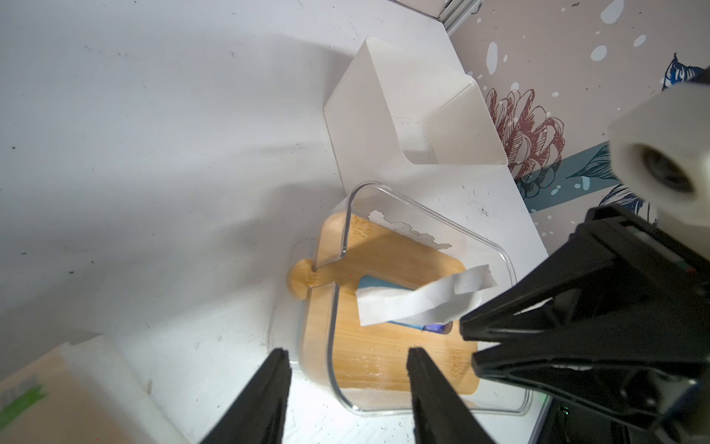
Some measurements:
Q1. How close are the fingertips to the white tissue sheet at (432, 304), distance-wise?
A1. 7.4 centimeters

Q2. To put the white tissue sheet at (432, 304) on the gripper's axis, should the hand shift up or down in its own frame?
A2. down

